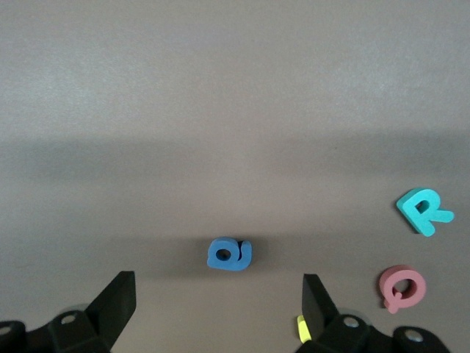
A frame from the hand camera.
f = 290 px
**Question:** Where along the depth axis is the blue foam letter @ column 420, row 204, counting from the camera?
**Answer:** 21.1 cm

**Question:** In image terms, is the blue foam letter @ column 420, row 204 left of the end effector? Yes or no?
**Answer:** no

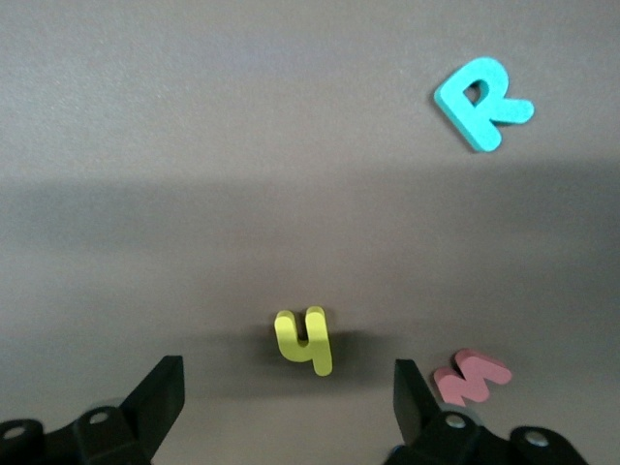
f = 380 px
**Question:** Where along the depth axis is the blue foam letter, counting from the camera?
**Answer:** 15.1 cm

**Question:** In image terms, is the blue foam letter left of the end effector? Yes or no?
**Answer:** no

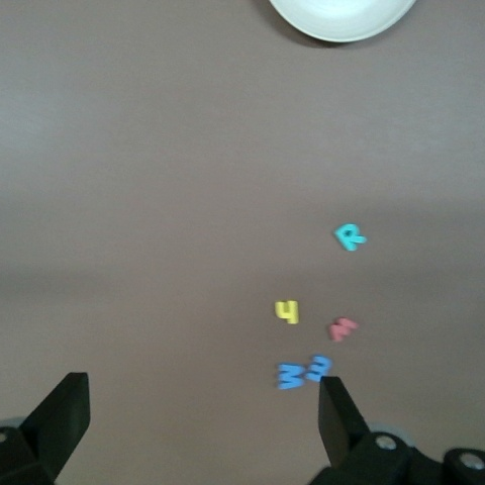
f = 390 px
**Question:** Where along the depth axis is the plate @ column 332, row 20, counting from the camera?
**Answer:** 44.8 cm

**Question:** In image terms, is the plate left of the end effector? Yes or no?
**Answer:** no

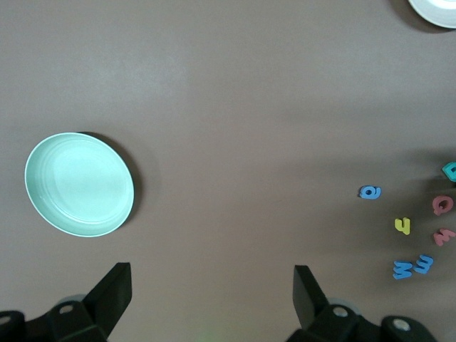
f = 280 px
**Question:** Where along the depth axis is the green plate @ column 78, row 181, counting from the camera?
**Answer:** 51.4 cm

**Question:** In image terms, is the green plate left of the end effector? Yes or no?
**Answer:** yes

